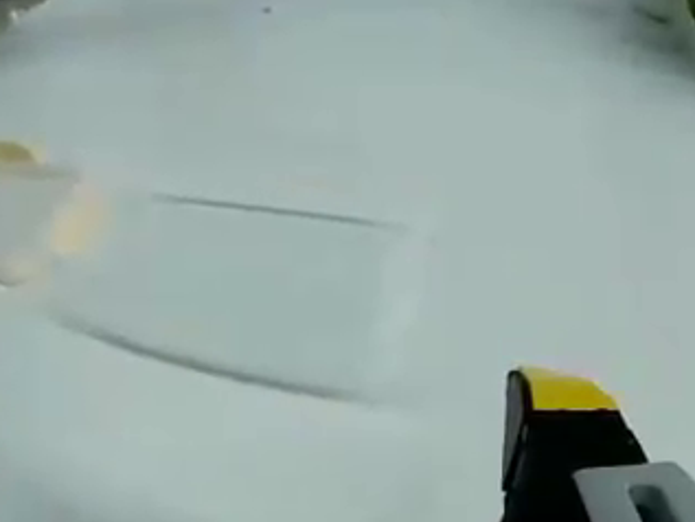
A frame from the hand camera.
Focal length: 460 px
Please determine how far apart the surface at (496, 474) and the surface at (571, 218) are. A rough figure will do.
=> around 17 cm
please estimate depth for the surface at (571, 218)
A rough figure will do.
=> around 28 cm
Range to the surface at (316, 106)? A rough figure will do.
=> around 36 cm
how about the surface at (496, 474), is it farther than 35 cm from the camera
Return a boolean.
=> false
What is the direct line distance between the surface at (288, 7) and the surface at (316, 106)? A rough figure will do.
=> around 24 cm
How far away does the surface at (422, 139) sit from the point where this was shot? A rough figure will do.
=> around 33 cm
